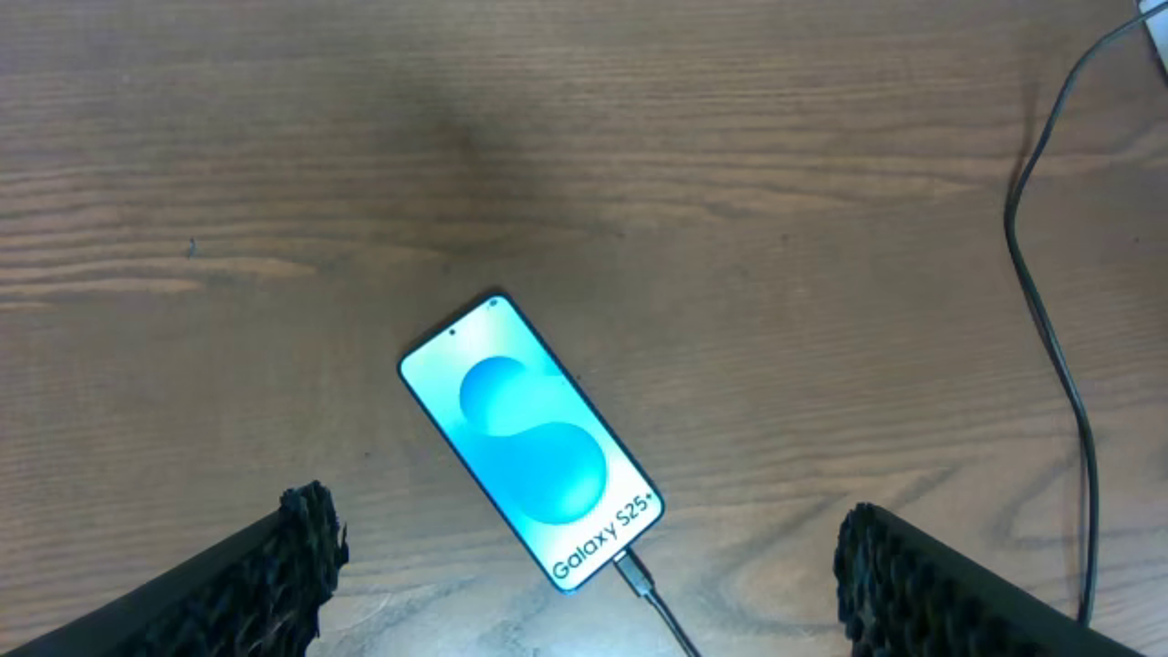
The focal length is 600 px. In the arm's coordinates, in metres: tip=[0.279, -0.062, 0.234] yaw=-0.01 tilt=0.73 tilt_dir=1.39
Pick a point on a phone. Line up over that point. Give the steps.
Phone: pixel (570, 490)
Going straight down, the gripper lands at: (520, 500)
Offset right in the image ≈ 0.026 m
Offset up in the image ≈ 0.006 m
Image right, in the arm's axes = (cos(yaw), sin(yaw)) = (cos(-0.01), sin(-0.01)) = (1.000, -0.010)
Image up, in the arm's axes = (-sin(yaw), cos(yaw)) = (0.010, 1.000)
Move = offset right * image right + offset up * image up = 0.026 * (1.000, -0.010) + 0.006 * (0.010, 1.000) = (0.026, 0.006) m
New position = tip + move = (0.279, -0.062) + (0.026, 0.006) = (0.305, -0.056) m
Length of the move = sqrt(0.026^2 + 0.006^2) = 0.027 m
Lined up already (within 0.02 m)? 0.027 >= 0.02, so no
